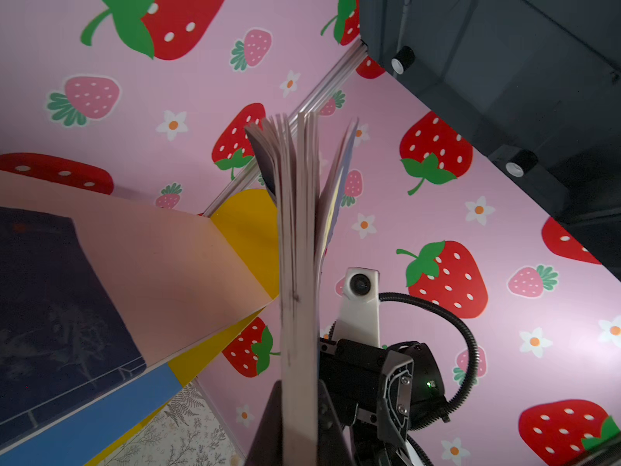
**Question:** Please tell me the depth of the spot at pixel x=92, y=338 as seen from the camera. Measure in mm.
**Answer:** 161mm

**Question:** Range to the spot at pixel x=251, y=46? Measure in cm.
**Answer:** 50.5cm

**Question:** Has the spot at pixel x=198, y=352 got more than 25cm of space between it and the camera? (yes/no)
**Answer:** Yes

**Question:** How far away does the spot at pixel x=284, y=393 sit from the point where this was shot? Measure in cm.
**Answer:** 7.1cm

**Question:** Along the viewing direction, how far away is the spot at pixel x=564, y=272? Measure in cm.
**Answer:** 59.0cm

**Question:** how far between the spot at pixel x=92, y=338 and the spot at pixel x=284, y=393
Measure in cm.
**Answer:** 16.3cm

